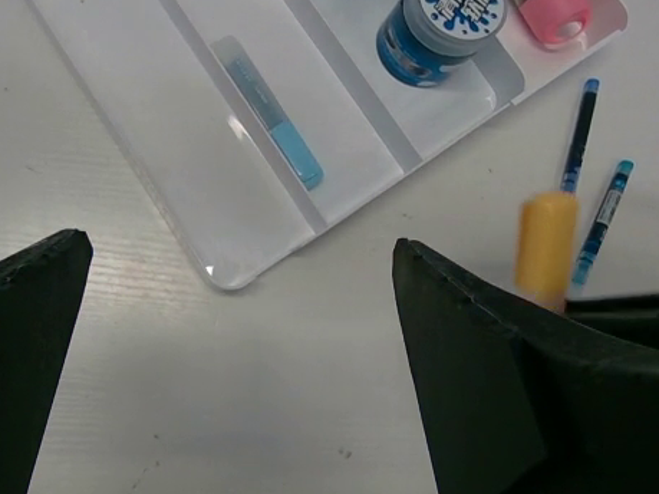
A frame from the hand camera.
(1) How far apart sideways are the gripper tips and the light-blue marker at <622, 175>, and in what direction? (in centimeters)
Solution: right 28.3 centimetres
(2) From the tips of the fingers, how far forward along the approach axis is the light-blue marker at <622, 175>? (in centimeters)
Solution: 19.8 centimetres
